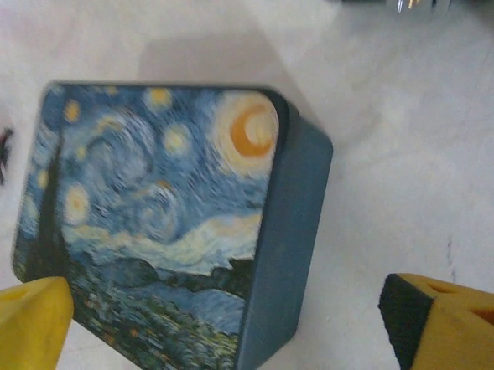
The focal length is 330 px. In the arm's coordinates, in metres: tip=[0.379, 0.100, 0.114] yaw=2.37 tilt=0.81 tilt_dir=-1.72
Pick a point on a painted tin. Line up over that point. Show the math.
Painted tin: pixel (158, 219)
Where the gripper would land: (325, 260)
Error right in the image ≈ -0.053 m
Error up in the image ≈ 0.023 m
Image right, in the arm's axes = (cos(yaw), sin(yaw)) = (cos(2.37), sin(2.37)) = (-0.717, 0.697)
Image up, in the arm's axes = (-sin(yaw), cos(yaw)) = (-0.697, -0.717)
Move = error right × image right + error up × image up = -0.053 × (-0.717, 0.697) + 0.023 × (-0.697, -0.717) = (0.022, -0.053) m
New position = tip + move = (0.379, 0.100) + (0.022, -0.053) = (0.401, 0.047) m
Length of the move = √(0.022² + (-0.053)²) = 0.057 m
Lined up to begin with (within 0.02 m)? 0.057 ≥ 0.02, so no
